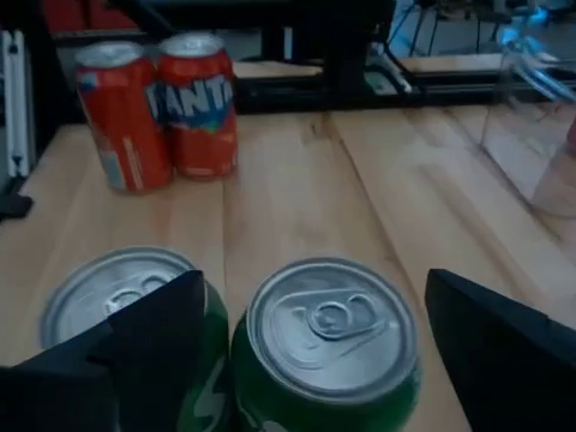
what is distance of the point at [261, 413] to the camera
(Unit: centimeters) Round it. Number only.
12
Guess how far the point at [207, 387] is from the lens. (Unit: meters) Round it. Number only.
0.13
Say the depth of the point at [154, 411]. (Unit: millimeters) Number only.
73
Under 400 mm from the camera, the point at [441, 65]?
no
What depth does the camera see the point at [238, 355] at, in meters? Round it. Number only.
0.13
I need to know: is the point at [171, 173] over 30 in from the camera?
no
